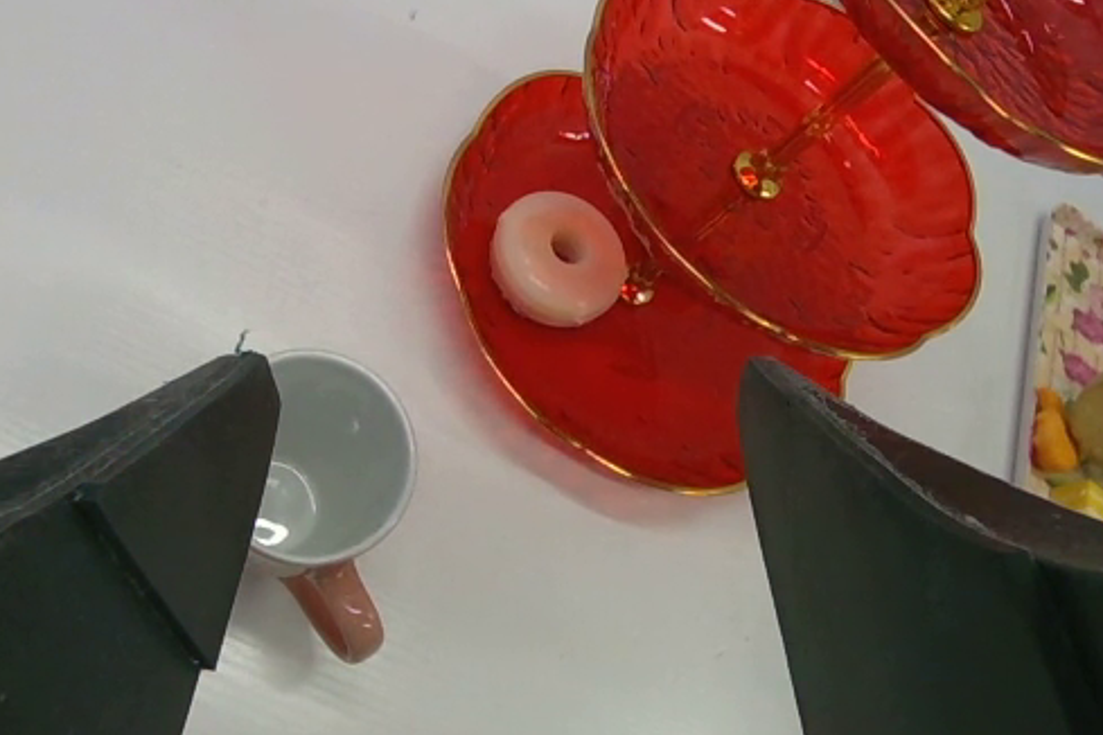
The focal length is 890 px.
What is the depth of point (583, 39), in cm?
54.1
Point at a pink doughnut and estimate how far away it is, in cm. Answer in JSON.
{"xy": [560, 267], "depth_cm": 42.0}
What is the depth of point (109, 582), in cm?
9.1
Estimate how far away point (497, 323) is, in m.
0.415
